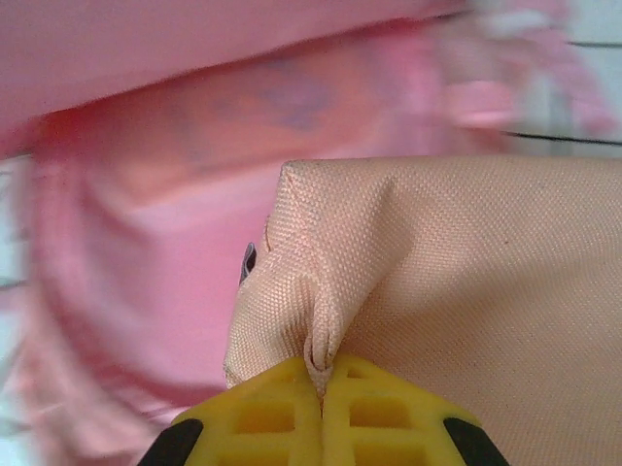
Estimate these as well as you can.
Along the viewing direction, how far away is the small beige pouch seen at [466, 282], in centimeters? Tell me briefly.
Looks like 11.1 cm.
What is the Euclidean distance between the spot at pixel [519, 46] and the small beige pouch seen at [466, 282], in centimeters? Tell me briefly.
roughly 32.5 cm
depth from camera for the spot at pixel [519, 46]
Answer in centimeters. Tell me briefly.
Roughly 33.9 cm.
Give the depth of the spot at pixel [505, 120] relative to the camera. Answer in centimeters. Tell me briefly.
31.4 cm or so.
Estimate the distance from the camera to the spot at pixel [278, 317]. Answer in centimeters. Tell me briefly.
8.8 cm, roughly.
